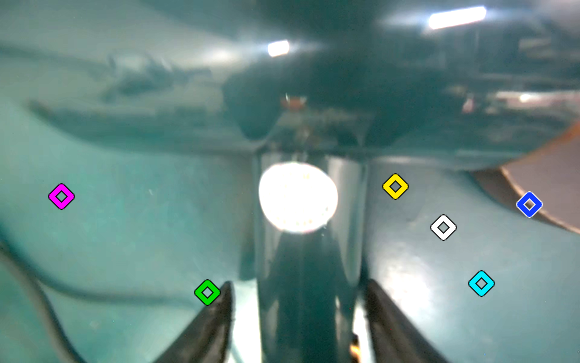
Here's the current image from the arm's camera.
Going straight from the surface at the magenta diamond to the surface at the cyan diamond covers 8.9 inches.
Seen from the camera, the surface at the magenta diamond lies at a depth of 4.6 inches.
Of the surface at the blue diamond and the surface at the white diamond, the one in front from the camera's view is the surface at the blue diamond.
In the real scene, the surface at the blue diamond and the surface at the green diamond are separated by 5.8 inches, point to point.
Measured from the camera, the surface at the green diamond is 4.4 inches away.
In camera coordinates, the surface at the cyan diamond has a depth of 3.8 inches.
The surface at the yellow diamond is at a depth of 3.8 inches.
